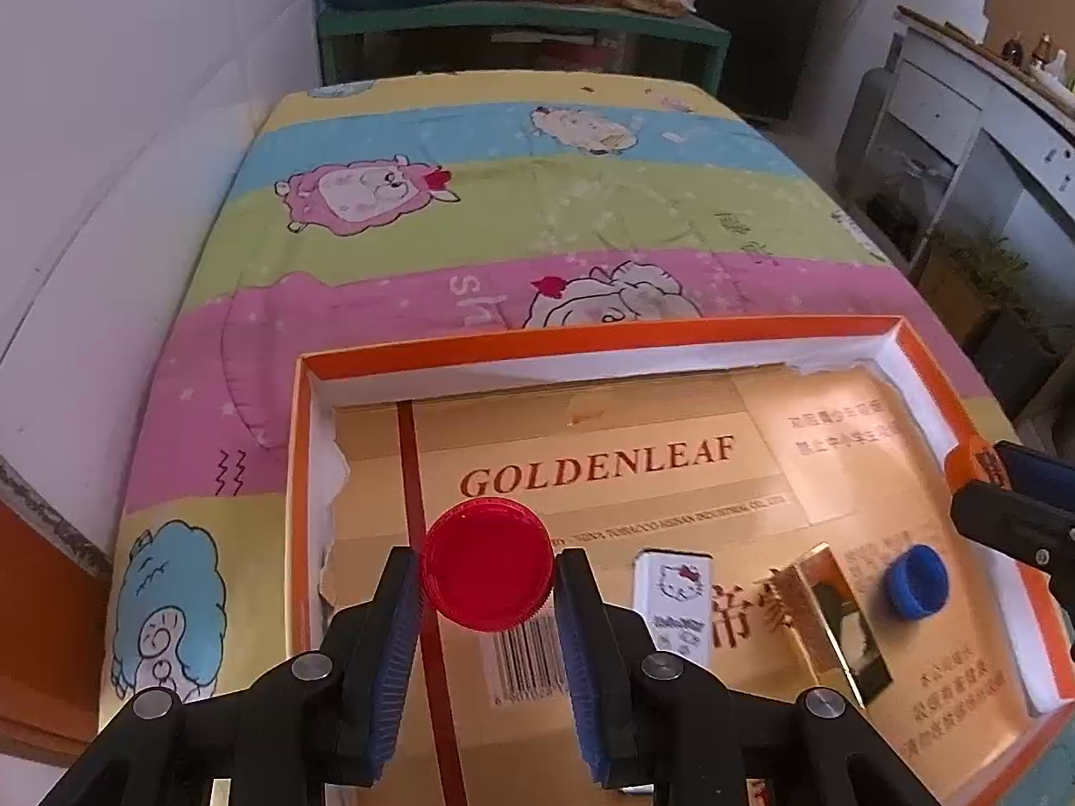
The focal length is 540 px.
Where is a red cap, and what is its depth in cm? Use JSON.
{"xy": [484, 564], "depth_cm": 11.9}
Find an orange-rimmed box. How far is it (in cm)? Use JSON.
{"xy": [884, 350], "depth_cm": 23.9}
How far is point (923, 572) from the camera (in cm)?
16.4
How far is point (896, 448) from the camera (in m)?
0.21
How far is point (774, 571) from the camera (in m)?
0.17
